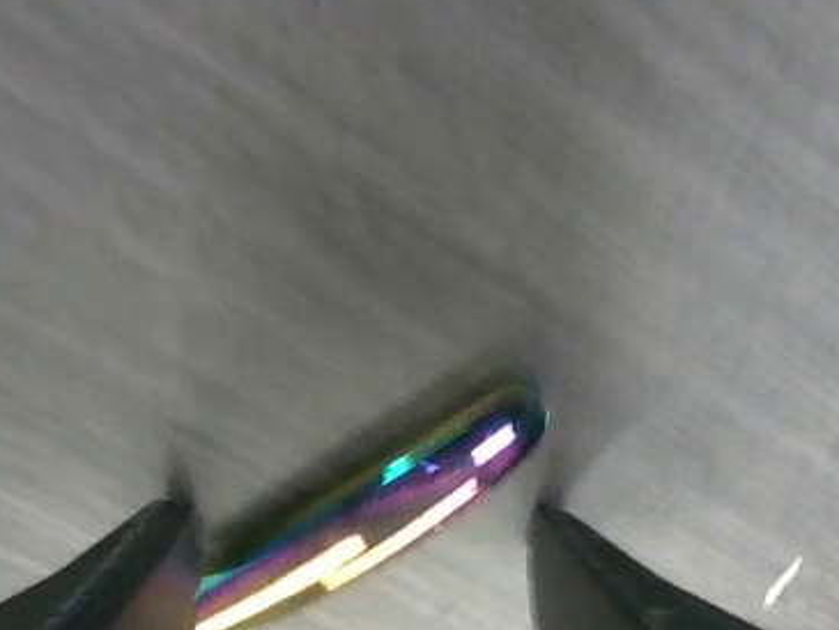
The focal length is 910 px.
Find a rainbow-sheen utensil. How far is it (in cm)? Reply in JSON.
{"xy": [316, 536], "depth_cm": 14.8}
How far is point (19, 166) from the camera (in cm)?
11.6
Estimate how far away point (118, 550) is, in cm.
12.1
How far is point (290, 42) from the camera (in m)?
0.11
